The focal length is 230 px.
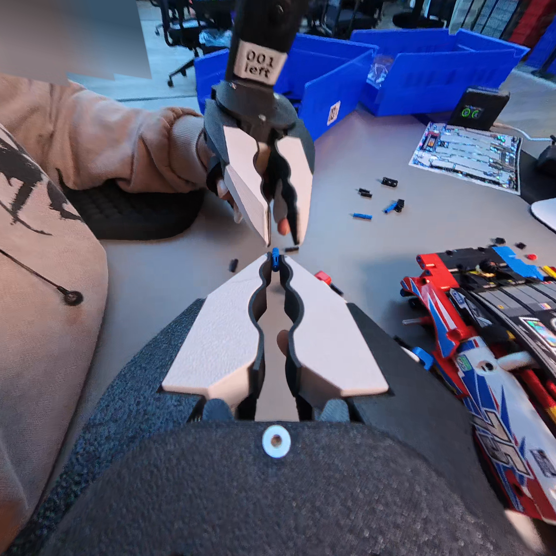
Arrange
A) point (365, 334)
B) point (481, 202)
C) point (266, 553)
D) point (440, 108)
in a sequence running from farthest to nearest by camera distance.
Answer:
point (440, 108)
point (481, 202)
point (365, 334)
point (266, 553)

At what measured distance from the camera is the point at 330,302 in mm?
95

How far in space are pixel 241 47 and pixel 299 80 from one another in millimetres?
472

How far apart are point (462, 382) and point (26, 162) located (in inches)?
15.74

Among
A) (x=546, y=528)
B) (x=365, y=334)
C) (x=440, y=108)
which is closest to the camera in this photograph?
(x=365, y=334)

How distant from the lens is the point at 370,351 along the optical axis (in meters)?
0.074

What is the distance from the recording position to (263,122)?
195mm

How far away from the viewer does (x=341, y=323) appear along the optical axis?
0.085m

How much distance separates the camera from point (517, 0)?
313.2cm

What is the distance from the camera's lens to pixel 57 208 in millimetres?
216

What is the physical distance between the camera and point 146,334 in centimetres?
21.5

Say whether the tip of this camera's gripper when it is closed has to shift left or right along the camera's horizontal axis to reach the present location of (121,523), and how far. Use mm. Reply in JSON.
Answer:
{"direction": "left", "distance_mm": 26}

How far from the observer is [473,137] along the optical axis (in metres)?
0.439

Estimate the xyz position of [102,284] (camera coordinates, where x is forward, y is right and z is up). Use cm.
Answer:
(23.0, -17.3, -0.7)

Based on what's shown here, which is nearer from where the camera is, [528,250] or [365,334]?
[365,334]

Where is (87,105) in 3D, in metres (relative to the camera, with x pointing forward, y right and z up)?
(0.285, -0.232, 0.210)

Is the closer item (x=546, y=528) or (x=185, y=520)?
(x=185, y=520)

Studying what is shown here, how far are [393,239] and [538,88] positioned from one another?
4345 millimetres

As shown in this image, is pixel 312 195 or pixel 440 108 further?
pixel 440 108

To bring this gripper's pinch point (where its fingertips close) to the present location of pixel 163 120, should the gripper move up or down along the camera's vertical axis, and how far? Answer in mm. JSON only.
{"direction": "up", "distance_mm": 165}

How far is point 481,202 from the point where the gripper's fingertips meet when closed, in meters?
0.354

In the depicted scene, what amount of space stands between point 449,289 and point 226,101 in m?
0.234

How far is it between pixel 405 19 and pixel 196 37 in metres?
2.238

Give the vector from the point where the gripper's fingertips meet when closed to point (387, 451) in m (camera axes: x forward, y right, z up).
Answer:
(-0.105, 0.022, -0.050)

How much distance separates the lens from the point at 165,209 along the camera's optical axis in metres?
0.289

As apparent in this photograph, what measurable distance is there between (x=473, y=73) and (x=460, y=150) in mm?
196

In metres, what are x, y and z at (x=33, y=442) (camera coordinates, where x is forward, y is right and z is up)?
(0.150, -0.157, -0.106)
